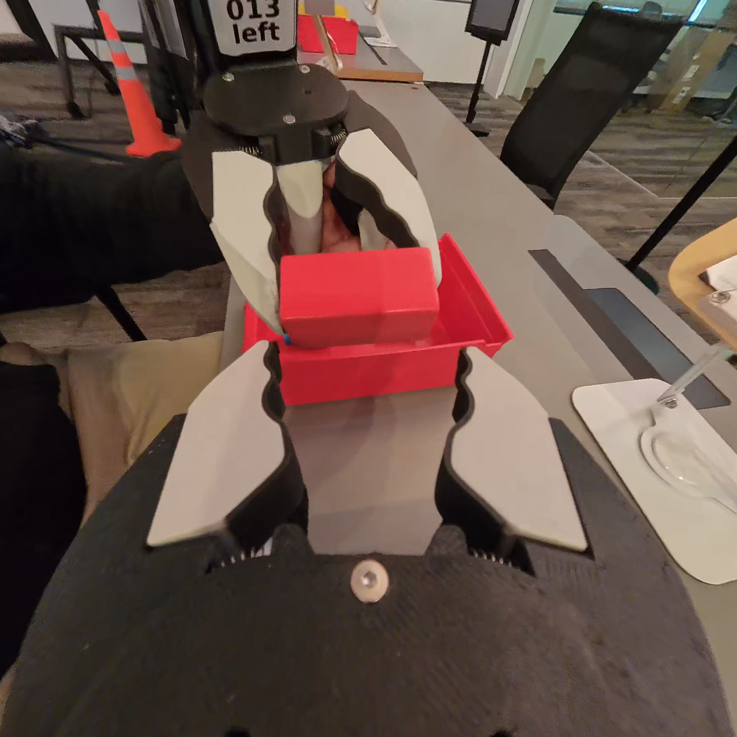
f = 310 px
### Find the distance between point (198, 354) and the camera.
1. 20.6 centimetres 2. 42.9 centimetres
2

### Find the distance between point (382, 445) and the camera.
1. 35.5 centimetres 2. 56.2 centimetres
1

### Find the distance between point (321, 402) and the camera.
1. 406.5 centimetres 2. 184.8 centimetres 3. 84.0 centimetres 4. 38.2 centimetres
4

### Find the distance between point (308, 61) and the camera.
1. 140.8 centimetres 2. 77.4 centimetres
1

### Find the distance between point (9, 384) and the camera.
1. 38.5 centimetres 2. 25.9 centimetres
2

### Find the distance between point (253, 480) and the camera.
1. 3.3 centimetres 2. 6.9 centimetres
2

